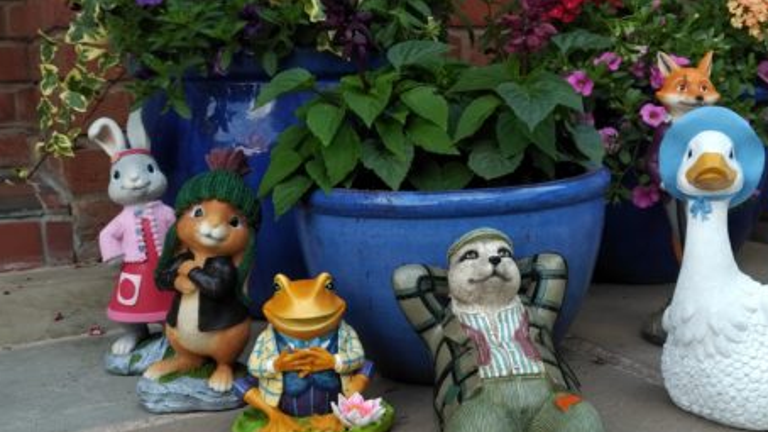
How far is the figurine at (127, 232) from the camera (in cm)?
90.2
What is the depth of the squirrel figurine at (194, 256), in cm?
81.3
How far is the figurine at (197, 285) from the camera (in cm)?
81.3
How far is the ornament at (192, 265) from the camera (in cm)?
81.3
